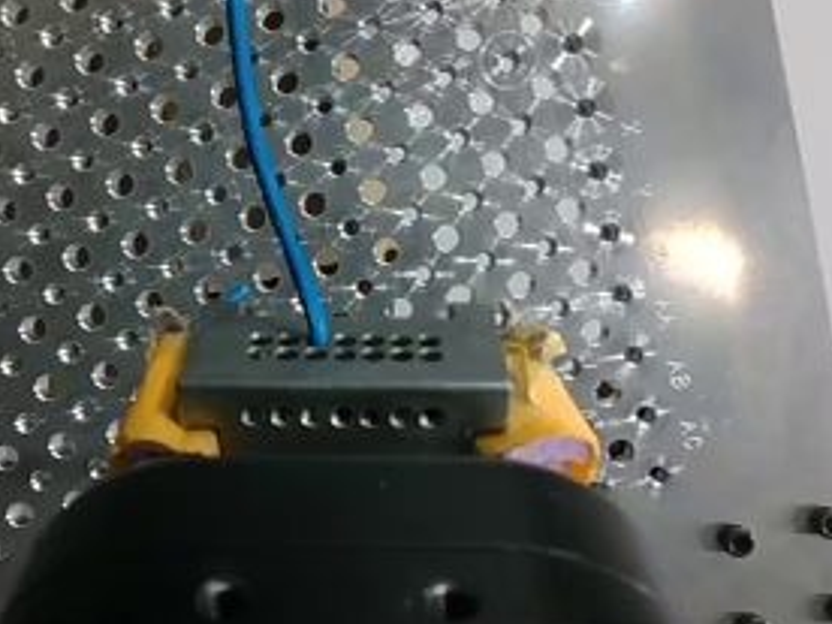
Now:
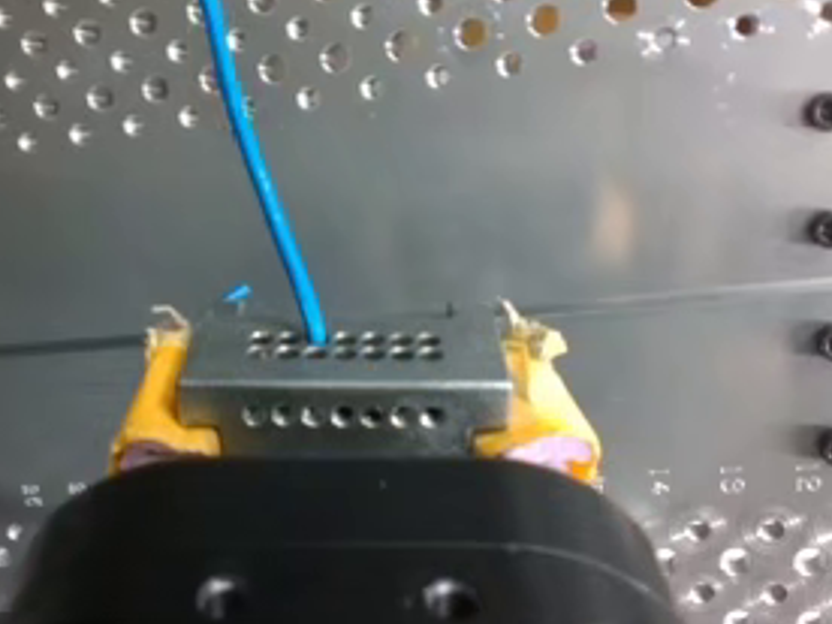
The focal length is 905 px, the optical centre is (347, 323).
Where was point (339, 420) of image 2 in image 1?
moved
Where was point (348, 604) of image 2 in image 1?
on the gripper
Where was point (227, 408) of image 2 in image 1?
moved
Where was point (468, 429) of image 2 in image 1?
moved
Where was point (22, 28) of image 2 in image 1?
out of view
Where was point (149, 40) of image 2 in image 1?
out of view
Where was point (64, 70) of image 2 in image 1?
out of view
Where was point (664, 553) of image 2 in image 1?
out of view
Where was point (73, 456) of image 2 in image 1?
out of view
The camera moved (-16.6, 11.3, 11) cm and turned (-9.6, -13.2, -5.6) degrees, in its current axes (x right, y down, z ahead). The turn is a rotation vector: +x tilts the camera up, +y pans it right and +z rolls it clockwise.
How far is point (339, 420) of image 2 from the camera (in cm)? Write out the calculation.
Match in image 1: it moved, so can't triangulate
Estimated depth ≈ 11.8 cm
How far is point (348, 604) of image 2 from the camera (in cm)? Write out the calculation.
Match in image 1: it moves with the camera, so can't triangulate
Estimated depth ≈ 7.4 cm
